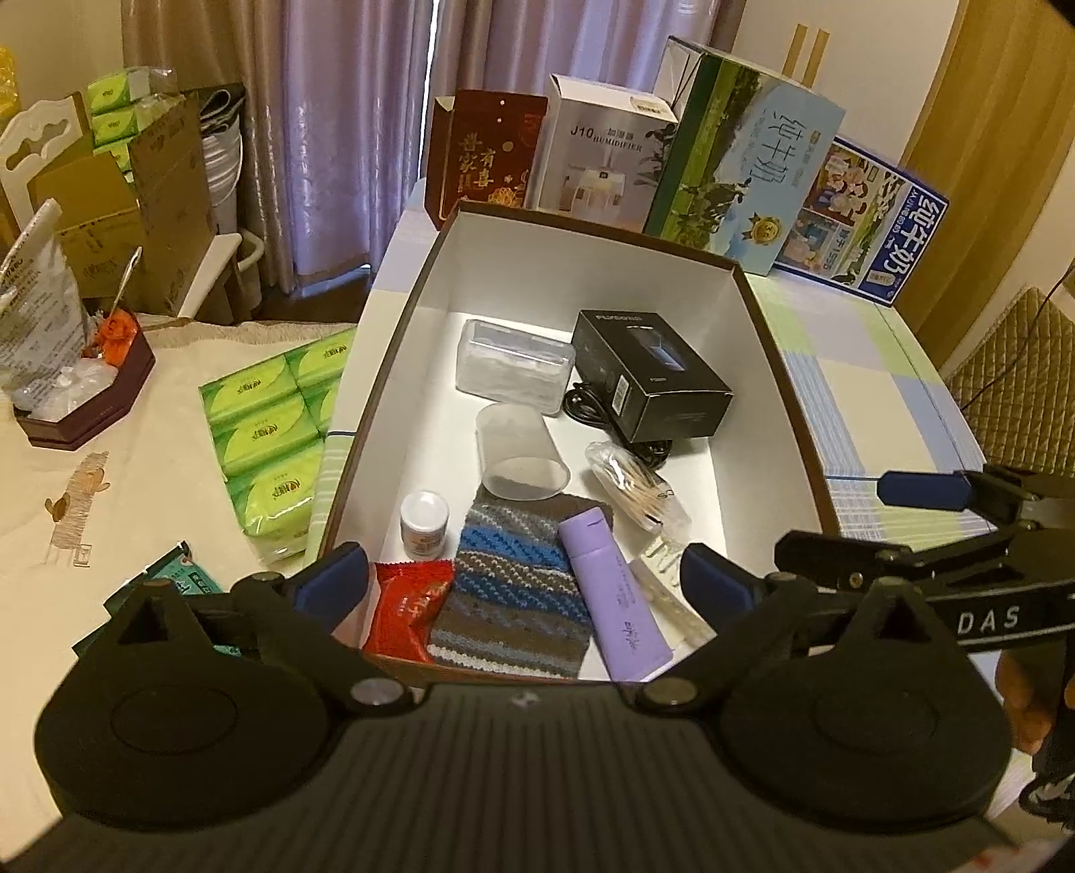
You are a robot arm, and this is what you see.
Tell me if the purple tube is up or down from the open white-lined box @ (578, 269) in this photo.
down

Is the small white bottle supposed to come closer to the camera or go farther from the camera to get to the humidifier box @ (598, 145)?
farther

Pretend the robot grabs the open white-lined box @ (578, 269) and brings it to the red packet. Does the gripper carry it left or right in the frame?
left

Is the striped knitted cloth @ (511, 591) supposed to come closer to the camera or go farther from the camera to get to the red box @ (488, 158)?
farther

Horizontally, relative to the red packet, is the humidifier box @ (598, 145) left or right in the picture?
right

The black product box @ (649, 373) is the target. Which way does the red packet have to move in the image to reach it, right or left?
right

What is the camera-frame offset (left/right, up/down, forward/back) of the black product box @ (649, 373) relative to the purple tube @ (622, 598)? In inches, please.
right 1.2, up 5.3, forward 2.9

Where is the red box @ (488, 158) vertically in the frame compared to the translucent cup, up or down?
up

